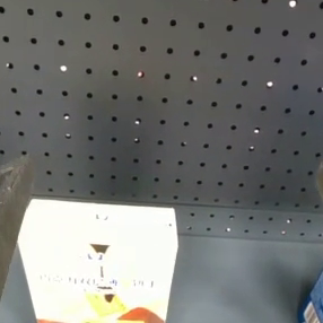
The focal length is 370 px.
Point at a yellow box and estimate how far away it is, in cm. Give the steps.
Position in the image: (97, 272)
Opposite edges: (23, 266), (172, 277)
Size in pixels = sqrt((172 - 23)^2 + (277 - 266)^2) = 149 px
Actual size: about 11.8 cm
Depth = focal length * actual size / size in pixels = 370 * 11.8 / 149 = 29.3 cm
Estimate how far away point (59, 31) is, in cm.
32.7
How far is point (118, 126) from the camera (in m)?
0.387
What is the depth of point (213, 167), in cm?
42.1
